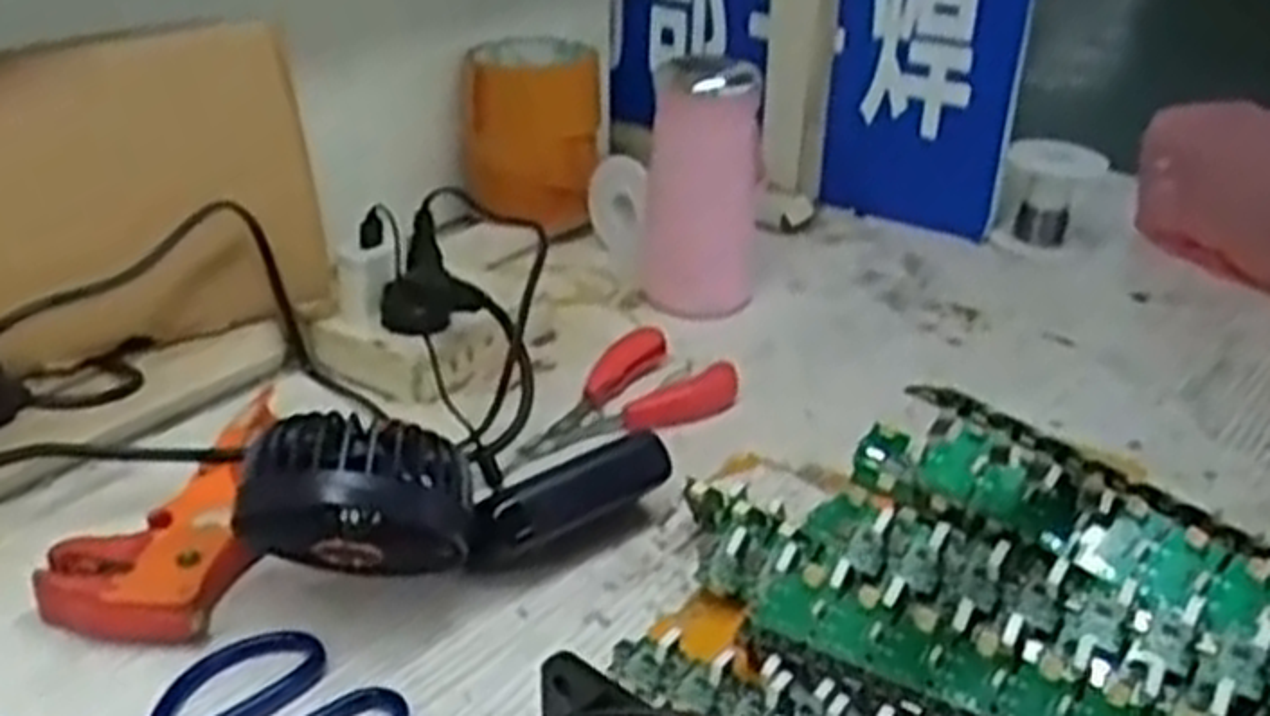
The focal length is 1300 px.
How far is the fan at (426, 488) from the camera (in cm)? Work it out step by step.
Edge pixels: (246, 451), (670, 475)
Physical size ≈ 17.0 cm
Size in the image = √((670 - 246)² + (475 - 451)²) = 425 px
Depth = focal length · physical size / size in the image = 1300 · 17.0 / 425 = 52.0 cm
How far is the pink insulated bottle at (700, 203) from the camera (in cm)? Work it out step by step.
Edge pixels: (712, 55), (693, 316)
Physical size ≈ 15.6 cm
Size in the image = √((712 - 693)² + (316 - 55)²) = 262 px
Depth = focal length · physical size / size in the image = 1300 · 15.6 / 262 = 77.4 cm
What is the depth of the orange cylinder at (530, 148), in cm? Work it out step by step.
Edge pixels: (548, 36), (549, 234)
Physical size ≈ 13.1 cm
Size in the image = √((549 - 548)² + (234 - 36)²) = 198 px
Depth = focal length · physical size / size in the image = 1300 · 13.1 / 198 = 86.0 cm
